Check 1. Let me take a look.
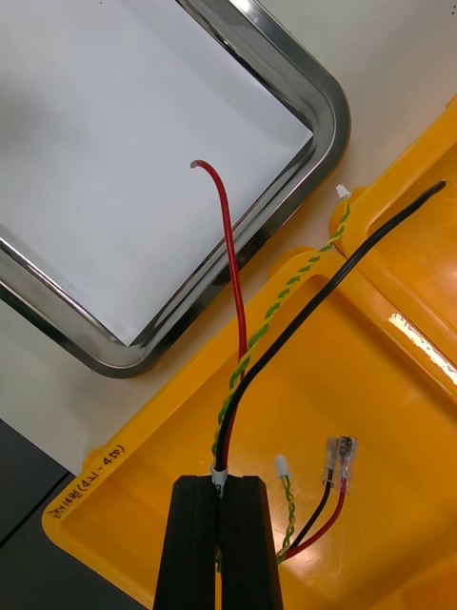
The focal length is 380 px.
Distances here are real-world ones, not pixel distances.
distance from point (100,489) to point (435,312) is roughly 305 millimetres
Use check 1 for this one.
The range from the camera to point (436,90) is 246 millimetres.
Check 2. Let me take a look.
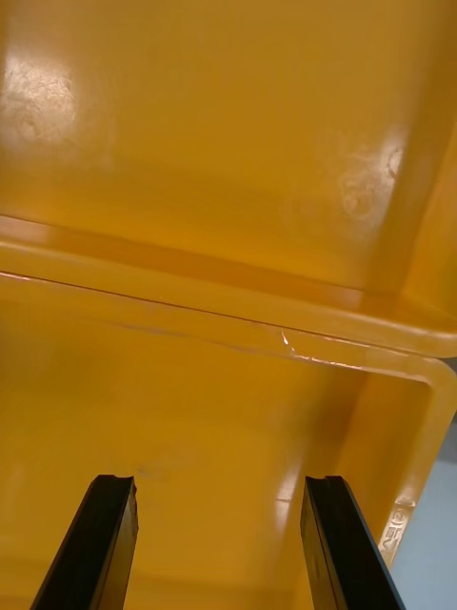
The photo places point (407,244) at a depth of 253 millimetres.
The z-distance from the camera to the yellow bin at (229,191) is 238 millimetres.
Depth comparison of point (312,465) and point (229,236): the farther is point (312,465).
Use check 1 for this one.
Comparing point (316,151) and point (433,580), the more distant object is point (433,580).
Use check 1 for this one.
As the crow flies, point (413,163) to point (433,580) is 381 millimetres.
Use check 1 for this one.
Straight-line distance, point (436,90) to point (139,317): 264 millimetres.
